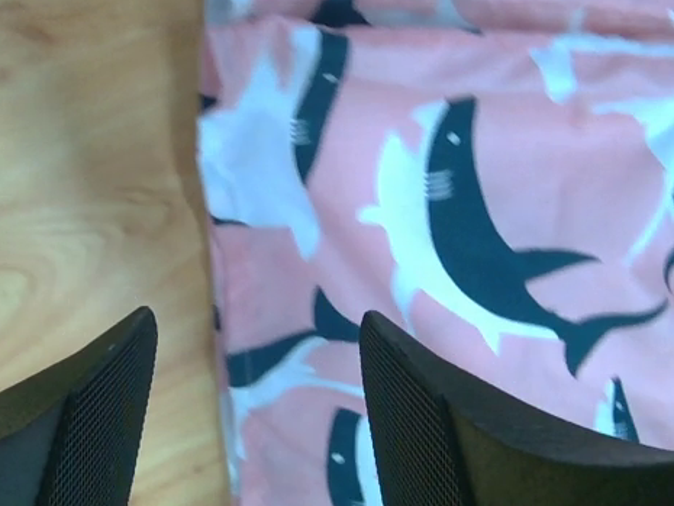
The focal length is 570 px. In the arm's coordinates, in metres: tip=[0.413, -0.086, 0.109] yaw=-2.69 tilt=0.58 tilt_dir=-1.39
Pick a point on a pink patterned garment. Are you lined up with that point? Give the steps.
Pink patterned garment: pixel (458, 119)
Where the gripper would land: (222, 236)
Gap right in the picture: about 0.095 m
Gap up in the picture: about 0.045 m
Picture right, in the arm's axes = (cos(yaw), sin(yaw)) = (cos(-2.69), sin(-2.69)) = (-0.900, -0.436)
Picture up, in the arm's axes = (-sin(yaw), cos(yaw)) = (0.436, -0.900)
Move = gap right * picture right + gap up * picture up = 0.095 * (-0.900, -0.436) + 0.045 * (0.436, -0.900) = (-0.066, -0.082) m
Target = tip + move = (0.413, -0.086) + (-0.066, -0.082) = (0.347, -0.168) m
Distance to move = sqrt((-0.066)^2 + (-0.082)^2) = 0.105 m
Lined up (within 0.02 m)? 0.105 >= 0.02, so no
